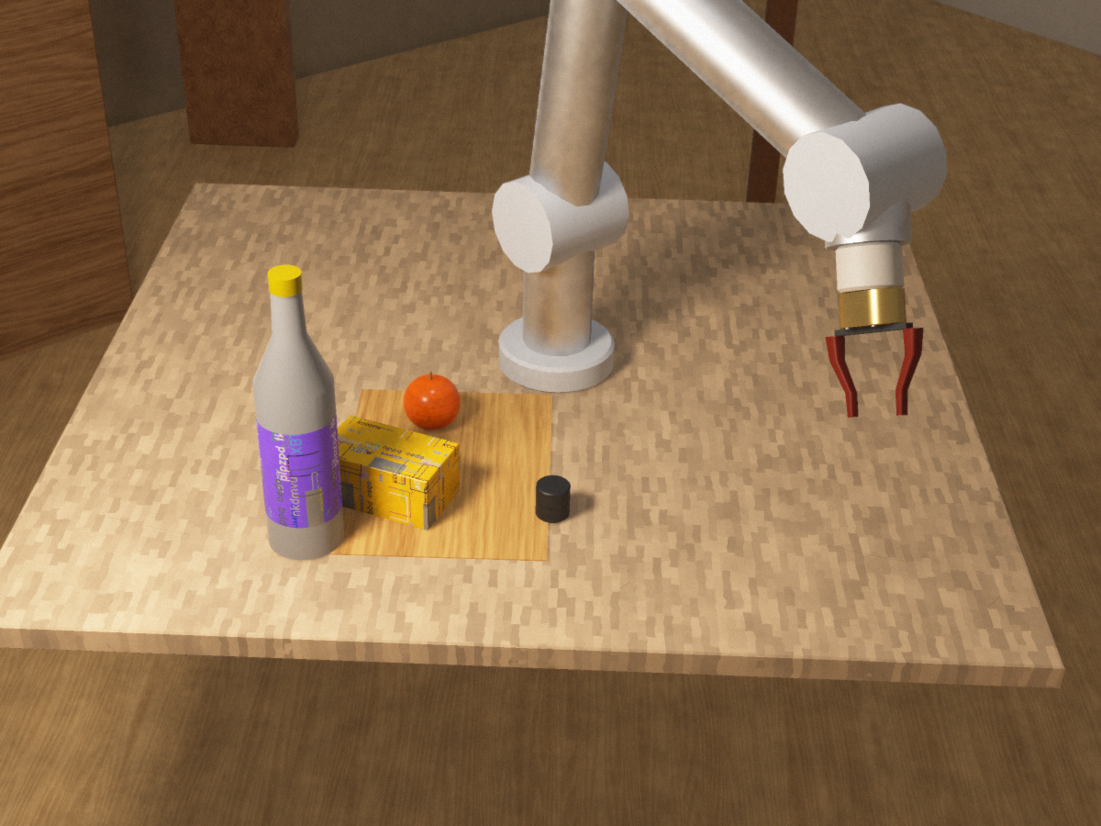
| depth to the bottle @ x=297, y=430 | 1.41 meters |
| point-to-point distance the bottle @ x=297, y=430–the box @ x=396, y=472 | 0.14 meters |
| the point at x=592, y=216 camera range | 1.67 meters |
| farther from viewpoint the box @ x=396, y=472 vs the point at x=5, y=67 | the point at x=5, y=67 |
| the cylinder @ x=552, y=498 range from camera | 1.54 meters |
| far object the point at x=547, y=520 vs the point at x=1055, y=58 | the point at x=1055, y=58 |
